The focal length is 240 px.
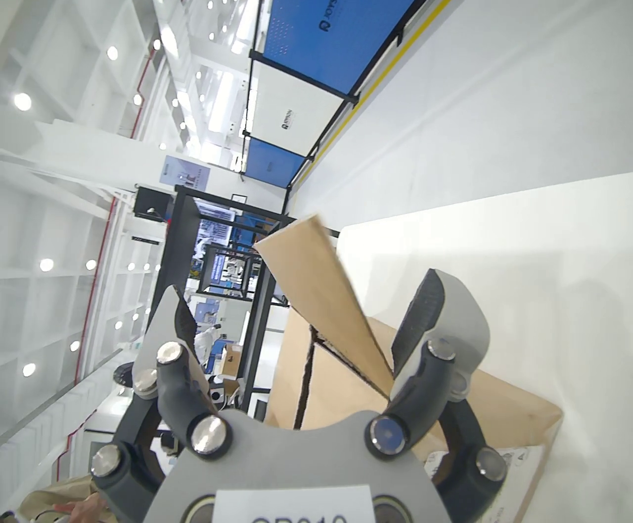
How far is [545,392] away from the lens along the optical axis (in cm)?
19.0

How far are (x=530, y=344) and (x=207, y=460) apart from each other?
0.277 meters

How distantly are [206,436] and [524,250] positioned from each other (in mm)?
302

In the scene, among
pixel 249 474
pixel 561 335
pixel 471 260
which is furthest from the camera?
pixel 471 260

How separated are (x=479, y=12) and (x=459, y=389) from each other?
1.865 metres

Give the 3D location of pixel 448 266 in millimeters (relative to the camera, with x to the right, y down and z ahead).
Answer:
(190, 10, 322)

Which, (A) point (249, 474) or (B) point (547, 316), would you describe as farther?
(B) point (547, 316)

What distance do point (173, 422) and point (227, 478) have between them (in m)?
0.021

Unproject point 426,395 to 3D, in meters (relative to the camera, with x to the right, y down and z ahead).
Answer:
(0.031, 0.037, 0.063)

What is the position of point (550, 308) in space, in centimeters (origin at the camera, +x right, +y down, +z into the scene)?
(21.4, 4.3, 19.9)

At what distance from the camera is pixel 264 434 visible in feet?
0.202

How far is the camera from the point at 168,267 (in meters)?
0.722

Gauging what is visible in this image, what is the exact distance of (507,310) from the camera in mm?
235

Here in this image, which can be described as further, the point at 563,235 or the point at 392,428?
the point at 563,235

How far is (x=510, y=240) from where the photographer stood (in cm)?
24.6

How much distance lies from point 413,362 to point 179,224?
80.0 centimetres

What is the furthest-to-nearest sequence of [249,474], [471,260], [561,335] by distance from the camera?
[471,260]
[561,335]
[249,474]

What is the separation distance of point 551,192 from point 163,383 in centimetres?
32.9

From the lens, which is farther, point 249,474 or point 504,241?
point 504,241

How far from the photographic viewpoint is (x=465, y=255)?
0.983 feet

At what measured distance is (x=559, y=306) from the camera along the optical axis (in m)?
0.193

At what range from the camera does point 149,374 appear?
7.5cm

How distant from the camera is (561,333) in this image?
0.615 ft
